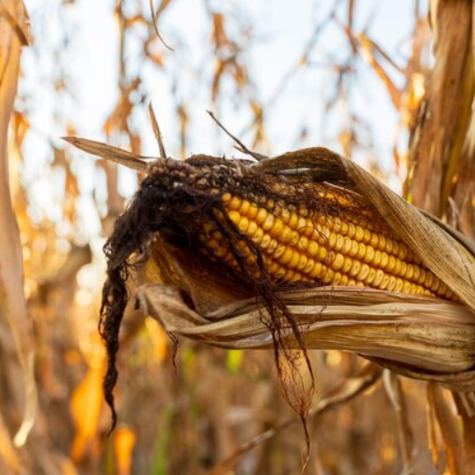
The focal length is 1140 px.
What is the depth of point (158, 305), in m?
0.59
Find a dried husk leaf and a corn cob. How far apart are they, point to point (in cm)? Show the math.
Dried husk leaf: at (339, 306), depth ≈ 60.7 cm
Corn cob: at (320, 247), depth ≈ 59.0 cm
Offset across the image ≈ 3.3 cm
Depth offset = 60.7 - 59.0 = 1.7 cm
Distance = √(offset across the image² + depth offset²) = √(3.3² + 1.7²) = 3.7 cm
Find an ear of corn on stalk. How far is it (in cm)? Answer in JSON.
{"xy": [299, 265], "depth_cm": 58.8}
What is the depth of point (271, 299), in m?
0.58
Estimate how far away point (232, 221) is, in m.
0.55
